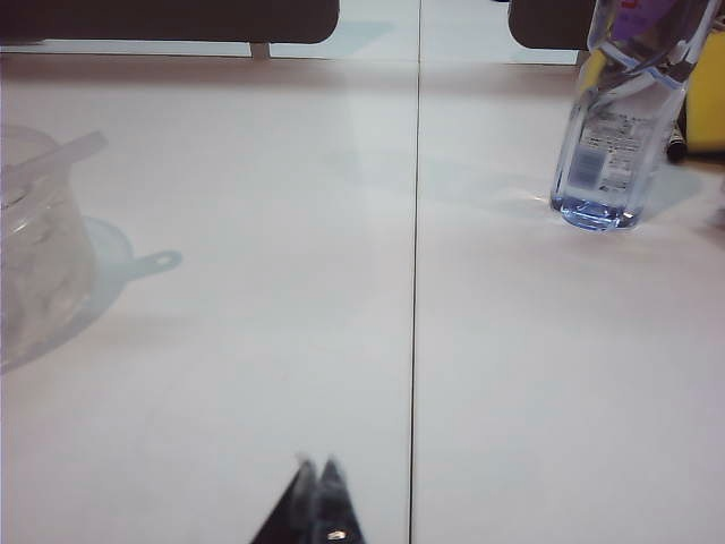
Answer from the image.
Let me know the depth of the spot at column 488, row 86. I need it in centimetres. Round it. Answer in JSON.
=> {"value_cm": 58}
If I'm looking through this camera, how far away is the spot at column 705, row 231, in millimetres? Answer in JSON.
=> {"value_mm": 355}
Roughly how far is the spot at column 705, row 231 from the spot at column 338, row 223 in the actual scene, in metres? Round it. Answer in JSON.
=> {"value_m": 0.25}
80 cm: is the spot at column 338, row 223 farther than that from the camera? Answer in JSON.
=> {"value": false}
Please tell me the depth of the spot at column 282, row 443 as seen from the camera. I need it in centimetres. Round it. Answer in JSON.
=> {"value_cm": 23}
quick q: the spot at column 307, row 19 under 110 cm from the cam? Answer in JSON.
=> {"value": true}
